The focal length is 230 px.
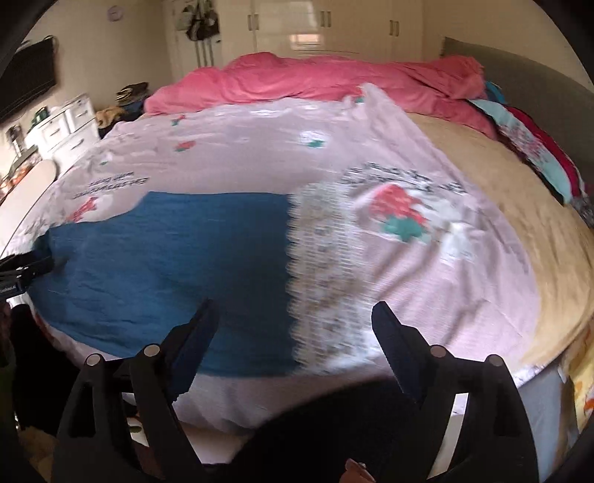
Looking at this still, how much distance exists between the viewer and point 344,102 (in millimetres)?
556

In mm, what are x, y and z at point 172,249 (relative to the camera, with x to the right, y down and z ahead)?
(-136, 6, 226)

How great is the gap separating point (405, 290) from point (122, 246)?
0.324m

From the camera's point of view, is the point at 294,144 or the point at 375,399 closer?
the point at 375,399

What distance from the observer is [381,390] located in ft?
0.451

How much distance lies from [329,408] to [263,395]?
53 millimetres

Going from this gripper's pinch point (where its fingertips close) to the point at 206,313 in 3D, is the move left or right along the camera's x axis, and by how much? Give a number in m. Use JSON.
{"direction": "left", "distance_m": 0.041}

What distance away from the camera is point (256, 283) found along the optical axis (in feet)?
0.647

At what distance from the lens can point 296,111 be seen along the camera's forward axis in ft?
1.802

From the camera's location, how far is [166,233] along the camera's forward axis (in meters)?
0.245

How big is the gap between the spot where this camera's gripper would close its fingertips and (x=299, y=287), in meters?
0.064

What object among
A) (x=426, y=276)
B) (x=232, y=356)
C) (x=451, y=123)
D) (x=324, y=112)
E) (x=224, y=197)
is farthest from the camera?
(x=451, y=123)

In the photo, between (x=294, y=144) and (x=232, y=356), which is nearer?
(x=232, y=356)

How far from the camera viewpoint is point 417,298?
0.581ft

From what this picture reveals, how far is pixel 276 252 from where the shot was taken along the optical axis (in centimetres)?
21.8

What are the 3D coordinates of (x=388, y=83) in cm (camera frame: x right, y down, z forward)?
(38.0, -65.7, 69.9)

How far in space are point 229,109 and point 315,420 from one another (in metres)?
0.760

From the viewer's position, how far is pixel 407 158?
14.13 inches

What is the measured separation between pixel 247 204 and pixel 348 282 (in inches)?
6.12

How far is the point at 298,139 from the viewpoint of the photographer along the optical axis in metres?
0.431

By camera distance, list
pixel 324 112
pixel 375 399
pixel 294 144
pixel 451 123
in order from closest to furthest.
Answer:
1. pixel 375 399
2. pixel 294 144
3. pixel 324 112
4. pixel 451 123

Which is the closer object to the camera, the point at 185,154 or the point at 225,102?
the point at 185,154

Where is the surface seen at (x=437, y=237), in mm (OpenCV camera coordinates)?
(159, -7, 219)

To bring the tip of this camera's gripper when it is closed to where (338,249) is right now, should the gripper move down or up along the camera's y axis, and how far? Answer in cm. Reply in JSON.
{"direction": "up", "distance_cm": 3.1}

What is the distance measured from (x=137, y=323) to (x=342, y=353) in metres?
0.187

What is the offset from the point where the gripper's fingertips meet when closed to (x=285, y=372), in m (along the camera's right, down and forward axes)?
(-0.008, 0.059, 0.021)

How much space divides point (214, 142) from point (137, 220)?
0.275 meters
